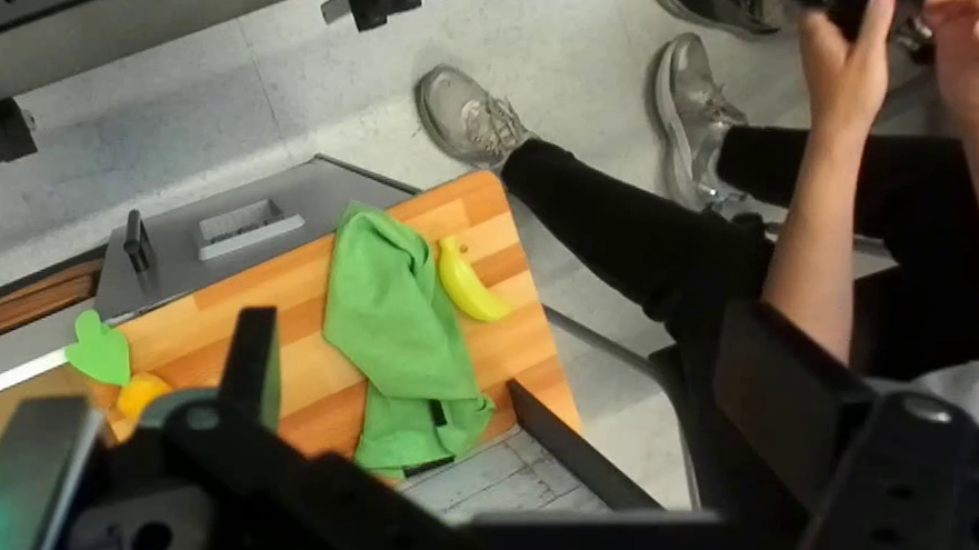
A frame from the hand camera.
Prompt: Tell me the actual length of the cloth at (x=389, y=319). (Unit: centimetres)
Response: 25.1 cm

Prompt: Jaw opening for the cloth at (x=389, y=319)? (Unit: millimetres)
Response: 109 mm

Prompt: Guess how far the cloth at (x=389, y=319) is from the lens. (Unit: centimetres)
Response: 71.6 cm

